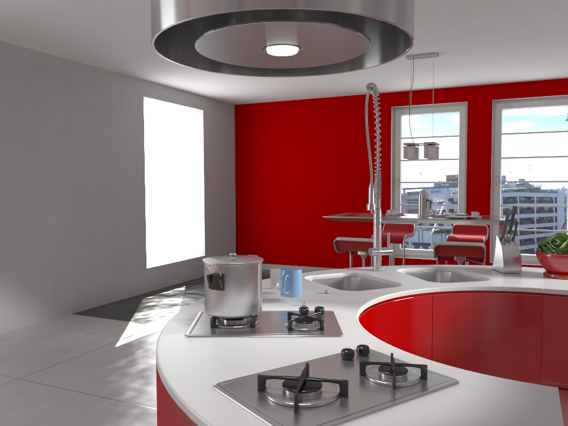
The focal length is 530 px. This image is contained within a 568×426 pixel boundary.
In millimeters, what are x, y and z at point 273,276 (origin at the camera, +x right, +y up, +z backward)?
(-41, -248, -2055)

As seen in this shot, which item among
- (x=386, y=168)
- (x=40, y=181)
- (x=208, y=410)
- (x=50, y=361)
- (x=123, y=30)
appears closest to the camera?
(x=208, y=410)

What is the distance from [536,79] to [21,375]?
633 centimetres

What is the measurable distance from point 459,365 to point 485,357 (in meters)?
0.11

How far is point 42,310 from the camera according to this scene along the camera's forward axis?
5.07 metres

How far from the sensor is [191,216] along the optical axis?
7706 millimetres

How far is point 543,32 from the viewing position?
448 centimetres

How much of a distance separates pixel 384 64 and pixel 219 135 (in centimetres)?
311

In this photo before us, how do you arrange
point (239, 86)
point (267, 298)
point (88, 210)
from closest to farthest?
1. point (267, 298)
2. point (88, 210)
3. point (239, 86)

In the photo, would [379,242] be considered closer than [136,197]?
Yes

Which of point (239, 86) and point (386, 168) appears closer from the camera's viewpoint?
point (239, 86)

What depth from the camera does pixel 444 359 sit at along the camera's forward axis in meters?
2.25

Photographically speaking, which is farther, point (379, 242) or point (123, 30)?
point (123, 30)

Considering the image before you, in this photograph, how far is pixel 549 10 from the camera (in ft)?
12.9

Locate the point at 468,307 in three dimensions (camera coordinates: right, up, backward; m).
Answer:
(0.79, -0.40, -2.25)

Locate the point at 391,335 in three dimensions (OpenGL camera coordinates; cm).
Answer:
(43, -49, -210)

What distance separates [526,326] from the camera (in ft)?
7.30

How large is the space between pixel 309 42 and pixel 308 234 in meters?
6.70

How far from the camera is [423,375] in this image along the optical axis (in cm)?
115

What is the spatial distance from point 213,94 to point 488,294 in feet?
19.1

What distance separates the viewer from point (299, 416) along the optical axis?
3.17 feet

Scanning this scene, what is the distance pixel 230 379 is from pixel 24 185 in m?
4.41

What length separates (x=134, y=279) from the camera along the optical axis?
626cm
